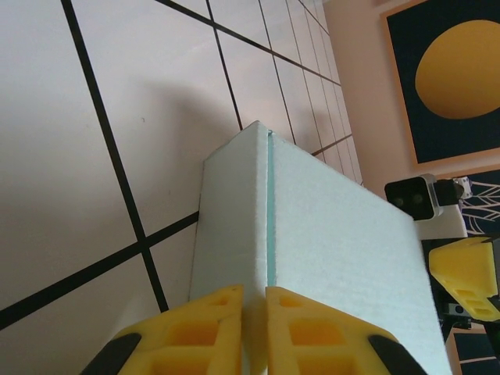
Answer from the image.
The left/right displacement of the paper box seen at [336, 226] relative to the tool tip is 4 cm right.
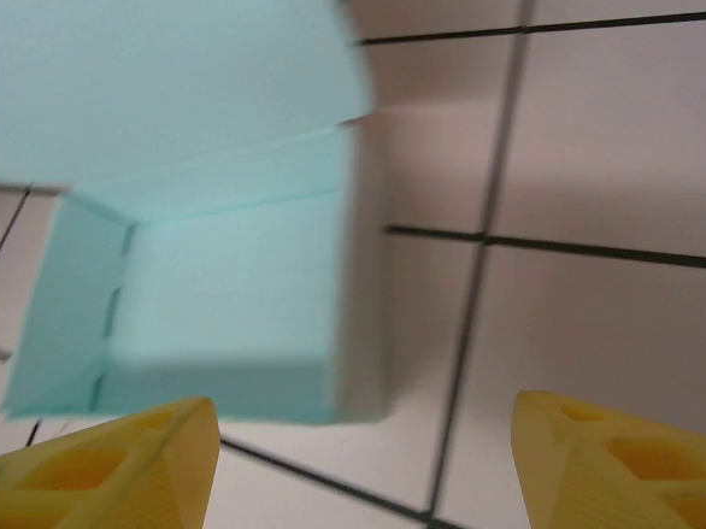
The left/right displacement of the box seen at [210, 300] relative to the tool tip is 7 cm left.
